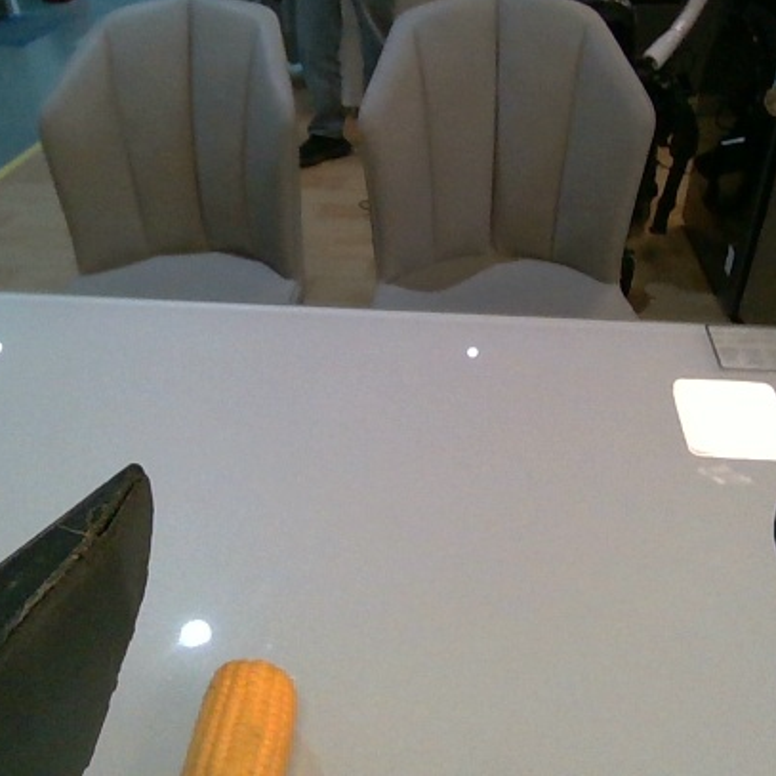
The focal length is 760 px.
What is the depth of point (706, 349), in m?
0.739
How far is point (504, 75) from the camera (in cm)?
111.9
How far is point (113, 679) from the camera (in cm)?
9.0
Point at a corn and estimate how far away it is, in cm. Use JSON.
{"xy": [243, 721], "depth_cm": 37.0}
